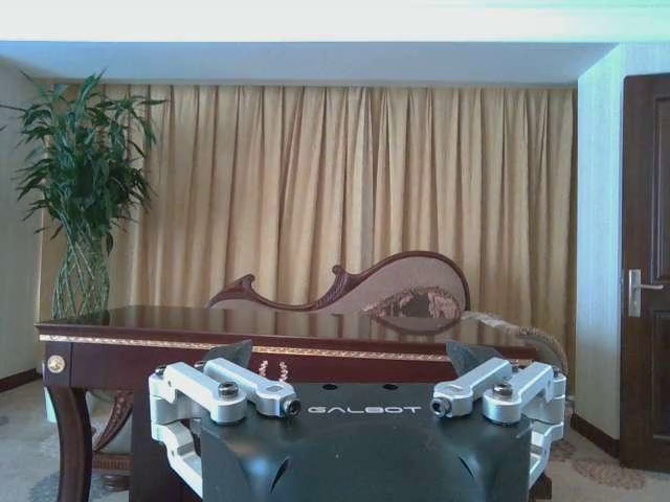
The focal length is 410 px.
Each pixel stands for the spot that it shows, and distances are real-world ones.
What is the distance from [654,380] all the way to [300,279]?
2.187 metres

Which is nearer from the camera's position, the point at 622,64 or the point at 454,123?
the point at 622,64

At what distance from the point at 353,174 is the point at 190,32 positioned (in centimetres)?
141.5

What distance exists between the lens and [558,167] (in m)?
3.071

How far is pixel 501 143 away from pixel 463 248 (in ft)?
2.806

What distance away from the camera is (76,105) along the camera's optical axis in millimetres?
2447

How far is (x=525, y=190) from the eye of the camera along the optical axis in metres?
3.044

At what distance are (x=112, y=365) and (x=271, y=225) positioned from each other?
2188mm

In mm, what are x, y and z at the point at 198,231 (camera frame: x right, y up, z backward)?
(-1026, 171, -3164)

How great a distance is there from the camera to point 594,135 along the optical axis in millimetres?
2473

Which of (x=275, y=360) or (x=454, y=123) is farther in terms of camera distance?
(x=454, y=123)

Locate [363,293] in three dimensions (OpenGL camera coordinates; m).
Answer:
(0.201, -0.244, -2.517)

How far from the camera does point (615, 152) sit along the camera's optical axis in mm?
2259

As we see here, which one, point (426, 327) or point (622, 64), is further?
point (622, 64)

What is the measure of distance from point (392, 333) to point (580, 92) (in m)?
2.514

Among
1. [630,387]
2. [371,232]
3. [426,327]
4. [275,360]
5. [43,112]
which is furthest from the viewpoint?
[371,232]

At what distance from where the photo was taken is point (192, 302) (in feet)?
10.172

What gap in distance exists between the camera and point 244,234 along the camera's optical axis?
10.386ft

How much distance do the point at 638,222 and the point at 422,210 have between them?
1363 millimetres

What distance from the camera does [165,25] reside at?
239.4 cm

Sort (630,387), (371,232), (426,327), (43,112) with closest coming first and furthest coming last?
(426,327) → (630,387) → (43,112) → (371,232)

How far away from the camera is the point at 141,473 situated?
1.382 m

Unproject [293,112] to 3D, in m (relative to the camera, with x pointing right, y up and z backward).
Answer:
(-0.290, 1.099, -3.175)
